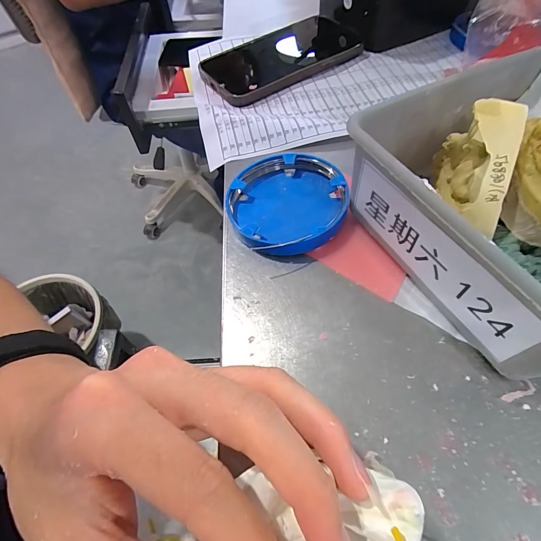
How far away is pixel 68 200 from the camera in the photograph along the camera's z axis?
144.7 cm

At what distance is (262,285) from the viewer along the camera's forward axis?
0.648ft

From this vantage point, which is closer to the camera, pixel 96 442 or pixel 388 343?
pixel 96 442

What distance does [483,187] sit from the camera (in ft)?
0.553

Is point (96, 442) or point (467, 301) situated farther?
point (467, 301)

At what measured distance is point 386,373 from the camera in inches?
6.50

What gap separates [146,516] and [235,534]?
251mm

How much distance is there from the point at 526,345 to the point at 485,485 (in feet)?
0.201

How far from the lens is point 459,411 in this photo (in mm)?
155

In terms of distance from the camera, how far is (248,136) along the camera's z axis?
264 millimetres

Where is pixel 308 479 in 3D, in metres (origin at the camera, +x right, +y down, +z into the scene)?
(0.011, 0.060, 0.096)

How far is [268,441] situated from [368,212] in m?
0.139

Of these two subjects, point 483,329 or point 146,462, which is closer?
point 146,462

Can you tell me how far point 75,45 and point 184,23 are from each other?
29.5 centimetres

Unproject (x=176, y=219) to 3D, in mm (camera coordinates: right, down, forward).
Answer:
(-381, -208, 1327)

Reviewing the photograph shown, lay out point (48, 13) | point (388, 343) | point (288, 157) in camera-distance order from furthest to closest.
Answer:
1. point (48, 13)
2. point (288, 157)
3. point (388, 343)

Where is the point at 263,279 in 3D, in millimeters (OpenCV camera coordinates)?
(-4, 5, 199)

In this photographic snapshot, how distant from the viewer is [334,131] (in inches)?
10.23

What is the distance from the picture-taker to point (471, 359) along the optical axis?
6.59 inches

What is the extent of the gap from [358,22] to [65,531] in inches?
17.39

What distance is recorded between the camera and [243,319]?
188 millimetres

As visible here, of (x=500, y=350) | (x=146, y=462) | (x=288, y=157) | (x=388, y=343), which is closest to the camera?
(x=146, y=462)

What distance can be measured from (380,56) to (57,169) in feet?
5.288
